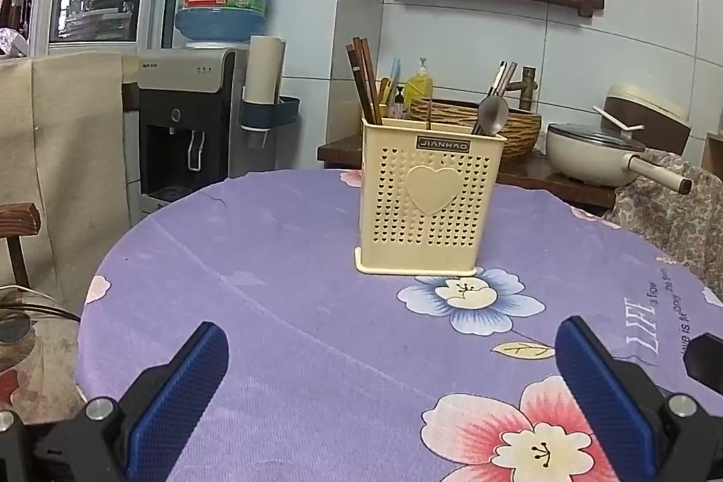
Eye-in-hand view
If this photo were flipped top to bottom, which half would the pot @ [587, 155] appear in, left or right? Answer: right
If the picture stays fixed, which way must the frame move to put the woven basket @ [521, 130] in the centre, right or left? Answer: right
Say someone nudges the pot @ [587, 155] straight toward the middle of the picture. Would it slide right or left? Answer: left
